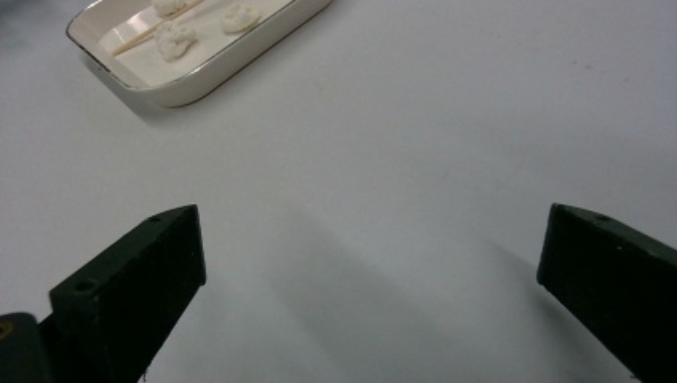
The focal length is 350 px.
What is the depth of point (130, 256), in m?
0.064
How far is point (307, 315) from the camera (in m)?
0.109
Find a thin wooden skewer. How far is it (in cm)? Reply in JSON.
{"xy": [133, 43], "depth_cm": 23.6}
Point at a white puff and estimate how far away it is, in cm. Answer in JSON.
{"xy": [174, 35], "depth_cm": 20.7}
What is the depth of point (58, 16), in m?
0.298
